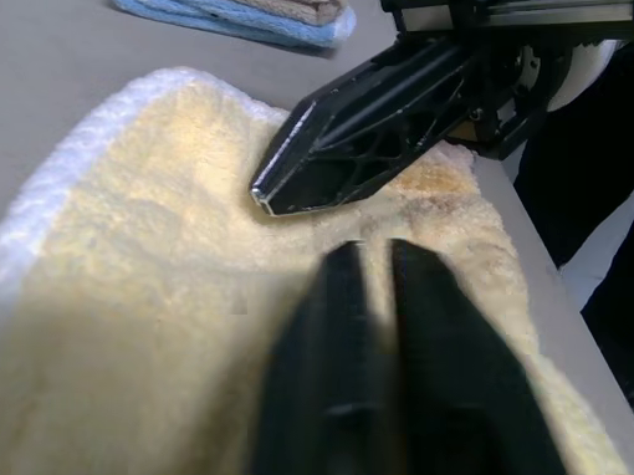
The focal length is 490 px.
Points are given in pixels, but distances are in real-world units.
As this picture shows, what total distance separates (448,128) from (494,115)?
0.02m

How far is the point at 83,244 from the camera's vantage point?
0.281 ft

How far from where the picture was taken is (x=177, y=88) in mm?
125

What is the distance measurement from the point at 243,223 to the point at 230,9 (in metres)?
0.27

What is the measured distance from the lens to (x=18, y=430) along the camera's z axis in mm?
72

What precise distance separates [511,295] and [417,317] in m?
0.06

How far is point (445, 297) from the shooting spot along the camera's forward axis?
7.5 cm

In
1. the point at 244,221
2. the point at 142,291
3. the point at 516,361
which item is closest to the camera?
the point at 516,361

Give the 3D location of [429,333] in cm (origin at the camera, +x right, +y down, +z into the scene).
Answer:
(1.6, 1.3, 6.9)

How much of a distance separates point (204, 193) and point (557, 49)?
0.11 meters

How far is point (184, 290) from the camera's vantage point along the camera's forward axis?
0.10 m

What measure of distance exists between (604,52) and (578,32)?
0.03 m

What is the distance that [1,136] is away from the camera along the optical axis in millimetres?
192

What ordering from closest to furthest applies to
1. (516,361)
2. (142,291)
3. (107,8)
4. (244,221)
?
(516,361) < (142,291) < (244,221) < (107,8)

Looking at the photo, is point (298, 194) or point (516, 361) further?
point (298, 194)

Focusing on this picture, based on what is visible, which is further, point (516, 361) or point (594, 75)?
point (594, 75)

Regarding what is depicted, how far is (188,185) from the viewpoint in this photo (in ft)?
0.39

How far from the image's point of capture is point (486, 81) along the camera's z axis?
0.458 ft

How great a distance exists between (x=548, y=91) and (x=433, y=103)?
0.04m

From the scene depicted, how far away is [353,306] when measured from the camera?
0.07 m

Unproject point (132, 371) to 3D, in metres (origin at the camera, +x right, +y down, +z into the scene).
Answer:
(-0.029, 0.021, 0.078)

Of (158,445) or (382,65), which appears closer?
(158,445)

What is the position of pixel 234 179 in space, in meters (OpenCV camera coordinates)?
(-0.022, -0.015, 0.129)
